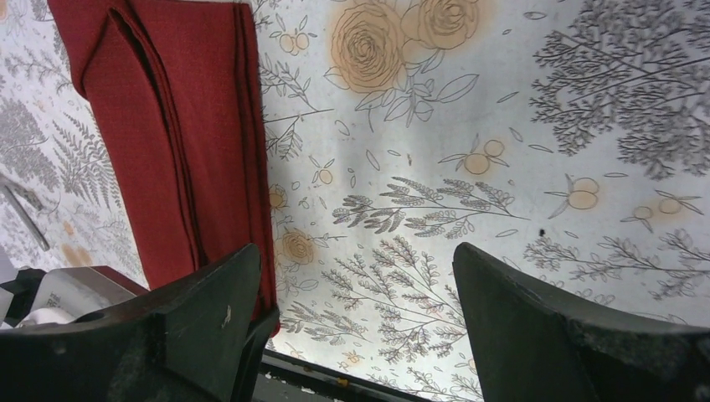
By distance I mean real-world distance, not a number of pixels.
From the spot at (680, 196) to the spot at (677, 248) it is 23 millimetres.
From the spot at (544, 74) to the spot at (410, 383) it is 218 millimetres.
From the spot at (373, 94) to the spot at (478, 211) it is 80 millimetres.
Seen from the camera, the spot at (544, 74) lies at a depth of 146 millimetres.
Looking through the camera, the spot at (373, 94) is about 185 millimetres away.
